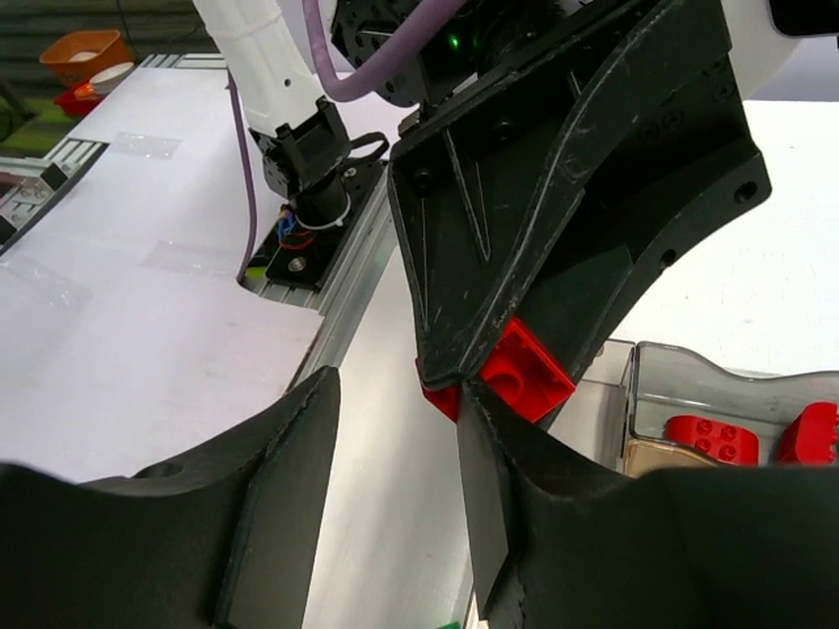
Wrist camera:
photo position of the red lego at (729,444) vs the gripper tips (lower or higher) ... lower
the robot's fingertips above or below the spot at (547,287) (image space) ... below
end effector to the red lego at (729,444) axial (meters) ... 0.08
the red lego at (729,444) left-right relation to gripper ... right
